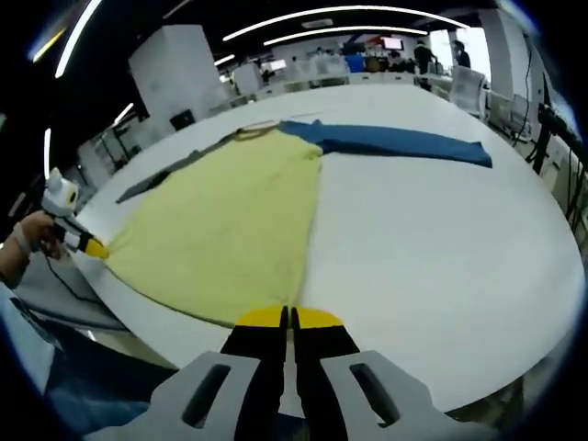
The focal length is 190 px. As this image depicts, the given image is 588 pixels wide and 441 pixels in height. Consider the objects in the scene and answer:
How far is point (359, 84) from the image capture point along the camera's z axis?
1.71 m

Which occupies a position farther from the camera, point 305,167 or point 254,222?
point 305,167

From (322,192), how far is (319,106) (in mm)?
468

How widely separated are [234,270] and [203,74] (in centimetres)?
349.9

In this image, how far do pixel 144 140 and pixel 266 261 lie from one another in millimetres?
3041

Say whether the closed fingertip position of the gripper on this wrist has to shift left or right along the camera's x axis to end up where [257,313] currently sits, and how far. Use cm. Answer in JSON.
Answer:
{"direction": "left", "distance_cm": 2.9}

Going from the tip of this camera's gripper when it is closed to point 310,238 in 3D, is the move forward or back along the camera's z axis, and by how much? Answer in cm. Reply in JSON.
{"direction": "forward", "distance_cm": 4.1}

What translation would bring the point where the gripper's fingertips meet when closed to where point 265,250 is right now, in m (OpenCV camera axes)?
(-0.033, -0.030, 0.043)

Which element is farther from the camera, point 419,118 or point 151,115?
point 151,115

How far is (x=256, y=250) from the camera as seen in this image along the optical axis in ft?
0.57

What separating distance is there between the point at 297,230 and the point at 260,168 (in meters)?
0.15

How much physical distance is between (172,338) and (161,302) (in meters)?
0.05

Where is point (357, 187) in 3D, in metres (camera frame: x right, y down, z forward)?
(0.074, -0.037, 0.202)

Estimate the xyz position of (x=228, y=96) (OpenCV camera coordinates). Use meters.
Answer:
(-0.853, -1.726, 2.204)

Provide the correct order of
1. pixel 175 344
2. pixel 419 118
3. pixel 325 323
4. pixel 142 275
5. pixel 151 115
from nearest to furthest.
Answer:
pixel 325 323
pixel 175 344
pixel 142 275
pixel 419 118
pixel 151 115

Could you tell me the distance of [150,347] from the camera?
116mm

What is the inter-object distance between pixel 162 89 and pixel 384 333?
358.3cm

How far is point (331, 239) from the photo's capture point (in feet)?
0.53

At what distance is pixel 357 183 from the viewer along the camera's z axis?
0.683ft

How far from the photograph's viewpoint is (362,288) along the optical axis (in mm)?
124

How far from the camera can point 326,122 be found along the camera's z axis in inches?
15.29

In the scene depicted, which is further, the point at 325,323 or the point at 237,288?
the point at 237,288

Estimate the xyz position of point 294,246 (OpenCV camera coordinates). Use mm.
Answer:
(4, 22, 166)

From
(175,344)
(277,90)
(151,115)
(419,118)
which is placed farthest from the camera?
(151,115)

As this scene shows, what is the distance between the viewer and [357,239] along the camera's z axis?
0.15m

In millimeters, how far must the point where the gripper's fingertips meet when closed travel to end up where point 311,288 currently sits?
11

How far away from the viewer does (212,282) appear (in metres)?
0.16
